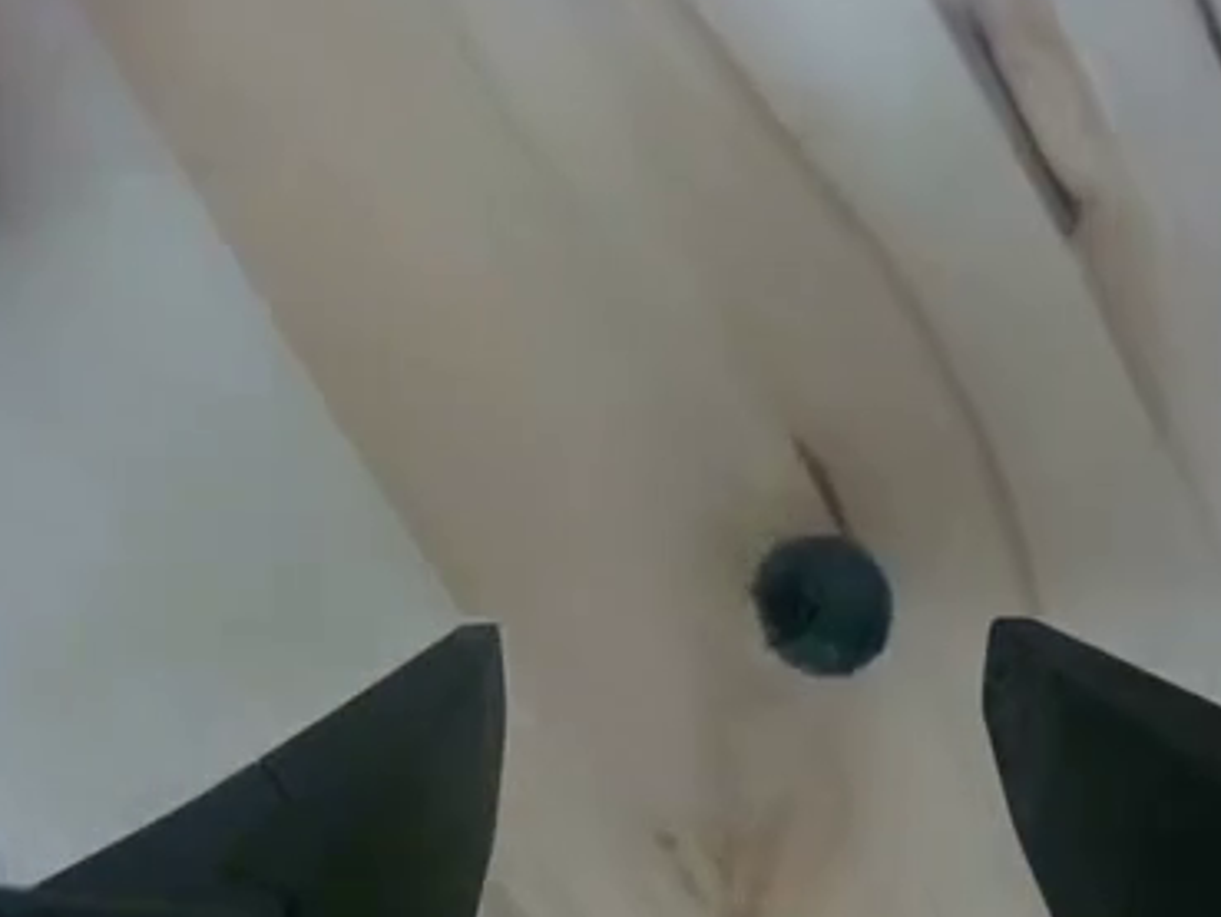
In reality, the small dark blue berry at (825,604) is 1.5cm wide.
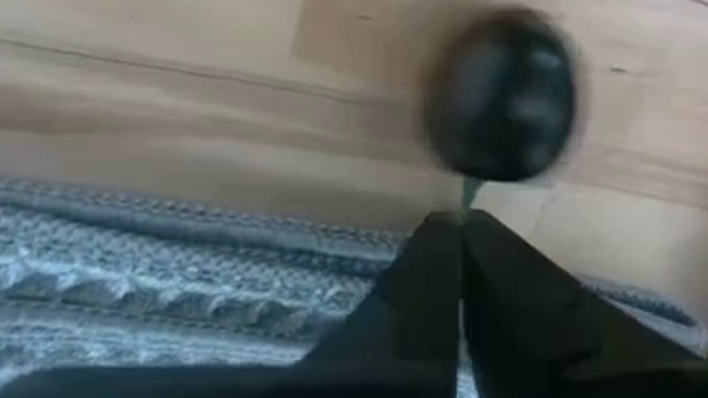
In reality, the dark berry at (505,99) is 2.6cm wide.
